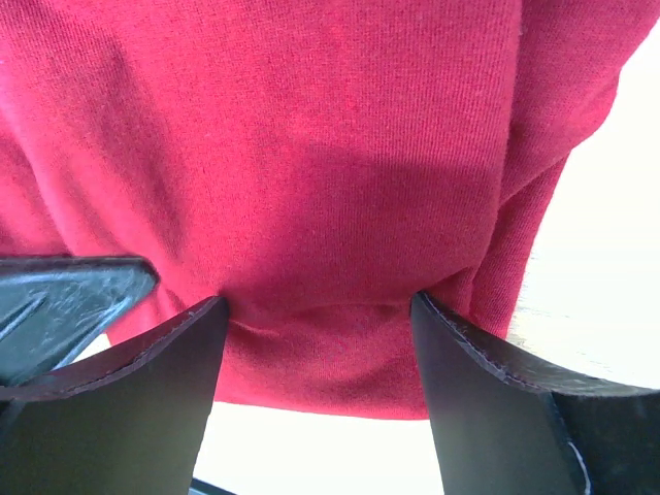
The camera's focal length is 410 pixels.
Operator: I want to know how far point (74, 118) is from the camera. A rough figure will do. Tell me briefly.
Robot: Close to 0.12 metres.
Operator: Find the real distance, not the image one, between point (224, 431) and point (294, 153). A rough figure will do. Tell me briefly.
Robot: Around 0.23 metres, point to point.
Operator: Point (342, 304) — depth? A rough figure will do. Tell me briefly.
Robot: 0.14 metres, roughly.
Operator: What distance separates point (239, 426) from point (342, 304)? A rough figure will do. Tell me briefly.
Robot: Somewhere around 0.17 metres.
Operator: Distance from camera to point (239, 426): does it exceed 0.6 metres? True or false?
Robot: false
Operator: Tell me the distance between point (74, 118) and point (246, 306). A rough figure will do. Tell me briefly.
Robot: Straight line: 0.08 metres.
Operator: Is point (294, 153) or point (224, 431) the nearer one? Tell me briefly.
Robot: Point (294, 153) is closer.
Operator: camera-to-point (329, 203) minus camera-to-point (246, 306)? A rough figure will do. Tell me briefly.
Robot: That's about -0.03 metres.
